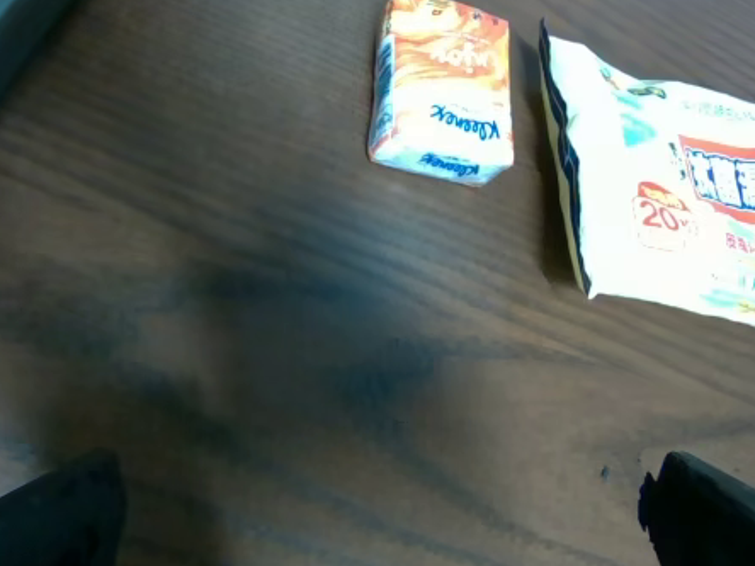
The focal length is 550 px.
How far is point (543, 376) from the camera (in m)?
0.216
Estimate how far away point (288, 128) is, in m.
0.210
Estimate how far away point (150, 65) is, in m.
0.198
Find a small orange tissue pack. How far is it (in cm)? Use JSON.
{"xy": [442, 84], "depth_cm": 20.9}
